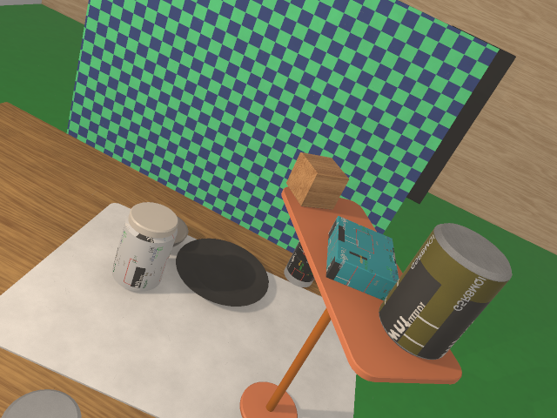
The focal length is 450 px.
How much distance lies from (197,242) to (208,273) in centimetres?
7.3

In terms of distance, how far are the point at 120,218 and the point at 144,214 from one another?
0.201 m

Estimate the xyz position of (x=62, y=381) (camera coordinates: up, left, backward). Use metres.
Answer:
(-0.217, 0.271, -0.572)

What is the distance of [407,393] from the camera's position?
1993 millimetres

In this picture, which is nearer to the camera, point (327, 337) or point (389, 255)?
point (389, 255)

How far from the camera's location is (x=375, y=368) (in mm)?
383

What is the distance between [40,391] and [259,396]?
0.311 meters

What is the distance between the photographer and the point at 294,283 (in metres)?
0.899

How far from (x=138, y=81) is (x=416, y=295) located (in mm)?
1034

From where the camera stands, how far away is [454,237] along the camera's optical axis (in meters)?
0.391

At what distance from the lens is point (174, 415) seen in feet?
1.928

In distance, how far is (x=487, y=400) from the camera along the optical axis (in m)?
2.155

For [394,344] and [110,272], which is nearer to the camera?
[394,344]

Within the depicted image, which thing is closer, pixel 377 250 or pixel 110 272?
pixel 377 250

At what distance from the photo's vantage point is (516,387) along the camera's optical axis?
91.10 inches

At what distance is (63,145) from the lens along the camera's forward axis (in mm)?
994

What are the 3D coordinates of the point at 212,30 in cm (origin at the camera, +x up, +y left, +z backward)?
(43.0, 15.8, -109.3)

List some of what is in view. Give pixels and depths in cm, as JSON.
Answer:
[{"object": "box", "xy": [361, 259], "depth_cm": 46.6}, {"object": "jar", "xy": [144, 246], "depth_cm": 67.8}, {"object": "can", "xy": [443, 291], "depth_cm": 37.7}, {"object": "cube", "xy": [317, 181], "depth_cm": 54.8}]
